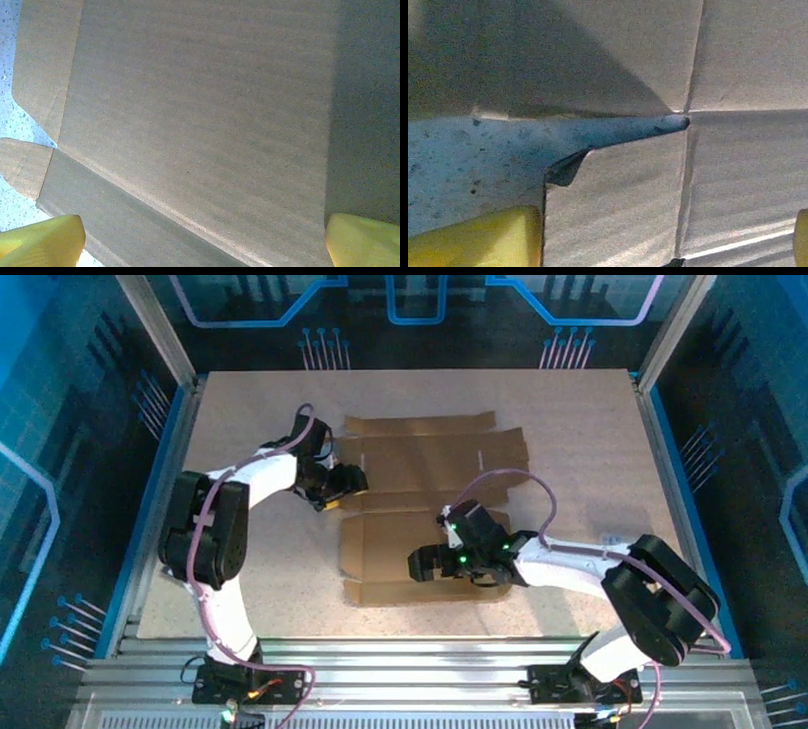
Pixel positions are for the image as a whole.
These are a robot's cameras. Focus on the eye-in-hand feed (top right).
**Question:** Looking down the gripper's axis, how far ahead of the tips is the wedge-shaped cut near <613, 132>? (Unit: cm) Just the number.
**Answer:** 2

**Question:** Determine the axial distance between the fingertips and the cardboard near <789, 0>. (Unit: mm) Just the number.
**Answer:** 56

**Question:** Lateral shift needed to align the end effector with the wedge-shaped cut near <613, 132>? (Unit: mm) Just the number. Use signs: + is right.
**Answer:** -15

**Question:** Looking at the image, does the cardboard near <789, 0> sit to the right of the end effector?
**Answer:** yes

